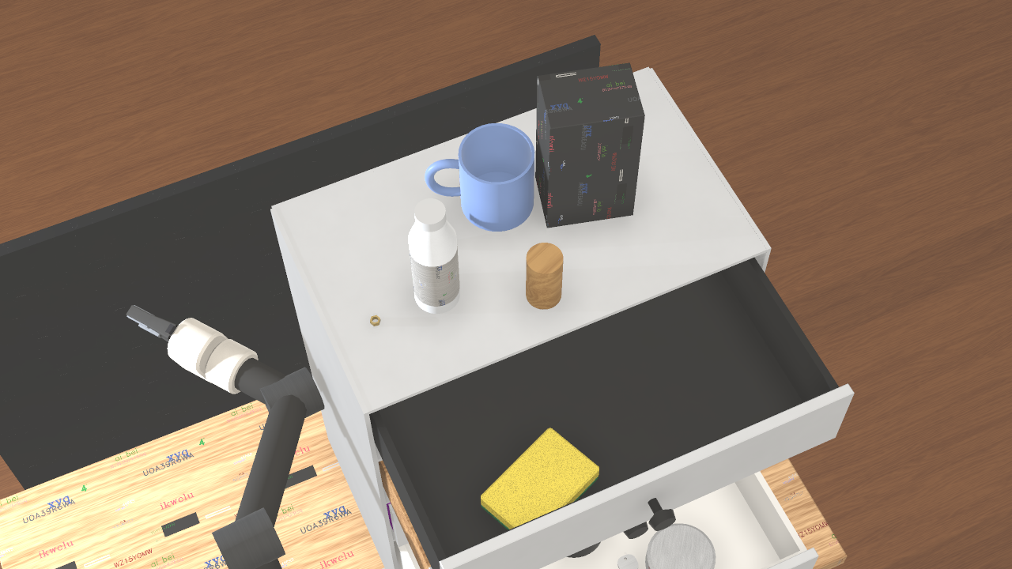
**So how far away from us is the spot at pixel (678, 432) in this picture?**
That's 5.1 feet.

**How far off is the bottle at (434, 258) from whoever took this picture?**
That's 4.7 feet.

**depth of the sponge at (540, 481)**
5.0 feet or so.

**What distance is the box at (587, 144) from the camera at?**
4.8 feet or so.

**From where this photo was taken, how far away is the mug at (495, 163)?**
The depth is 5.2 feet.

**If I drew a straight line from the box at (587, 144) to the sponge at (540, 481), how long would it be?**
It's about 1.1 feet.

